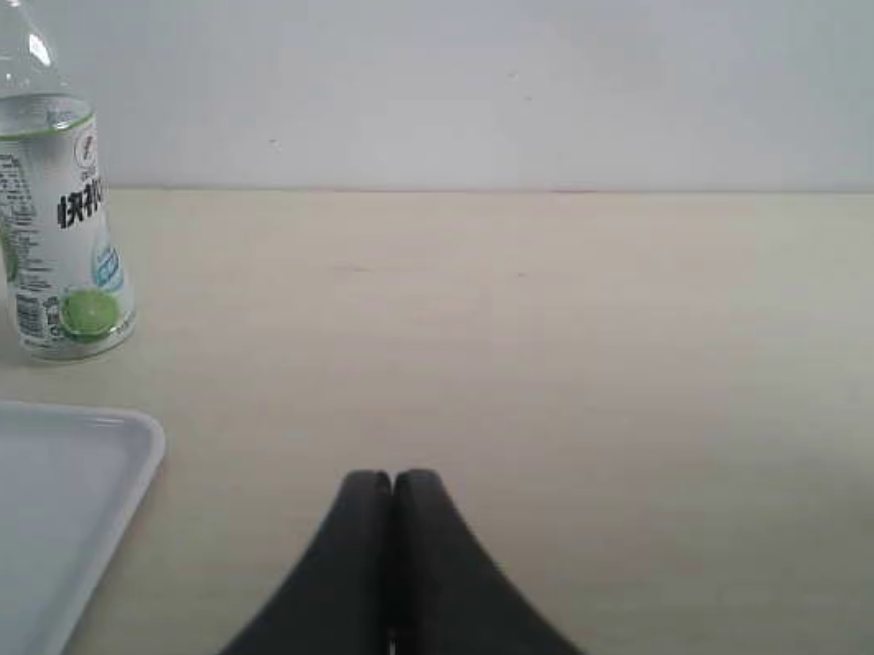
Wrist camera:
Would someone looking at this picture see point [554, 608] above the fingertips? no
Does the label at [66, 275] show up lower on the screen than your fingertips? no
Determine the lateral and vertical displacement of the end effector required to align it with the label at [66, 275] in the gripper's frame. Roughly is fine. left: 0.17 meters and down: 0.06 meters
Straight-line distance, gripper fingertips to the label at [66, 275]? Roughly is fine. 0.37 meters
